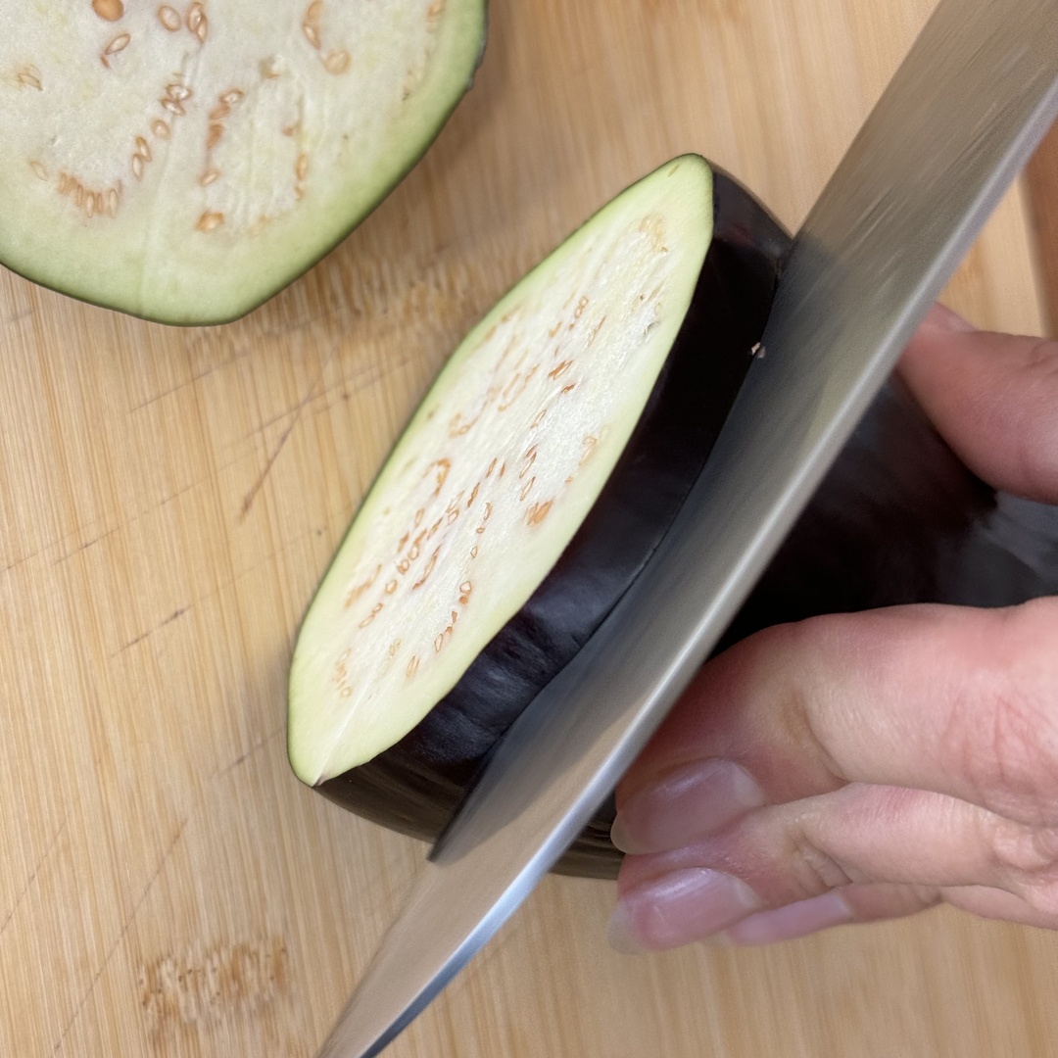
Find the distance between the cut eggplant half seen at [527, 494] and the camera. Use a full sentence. The cut eggplant half seen at [527, 494] appears at a camera distance of 0.164 metres.
